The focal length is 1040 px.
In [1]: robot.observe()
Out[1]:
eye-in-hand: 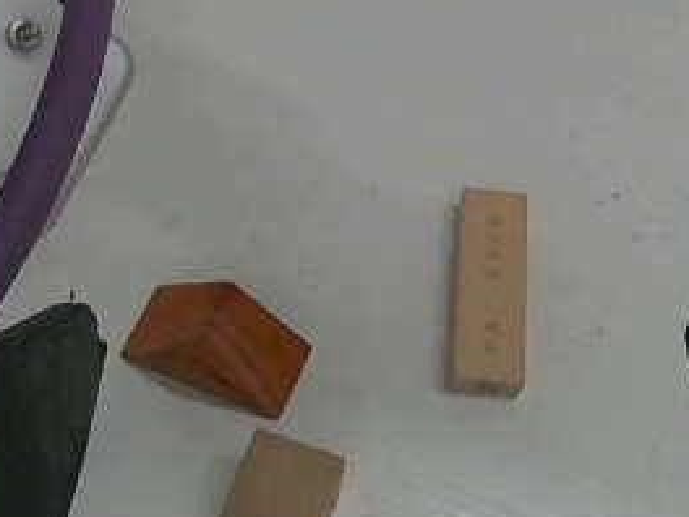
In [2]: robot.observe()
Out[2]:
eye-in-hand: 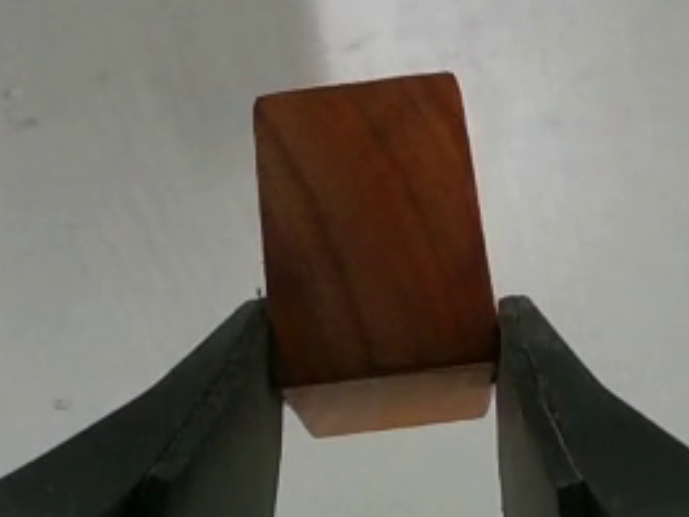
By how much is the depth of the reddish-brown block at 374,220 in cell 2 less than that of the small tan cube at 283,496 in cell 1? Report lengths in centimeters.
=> 16.1 centimetres
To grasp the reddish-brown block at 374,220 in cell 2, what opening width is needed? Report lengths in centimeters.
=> 3.1 centimetres
